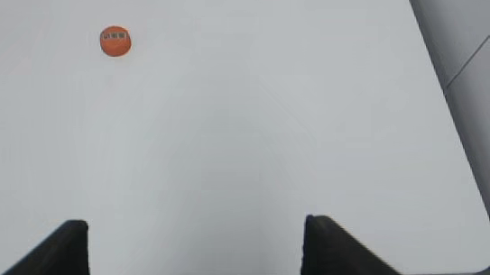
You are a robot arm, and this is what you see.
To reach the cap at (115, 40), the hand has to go left.
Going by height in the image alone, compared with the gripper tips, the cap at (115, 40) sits higher.
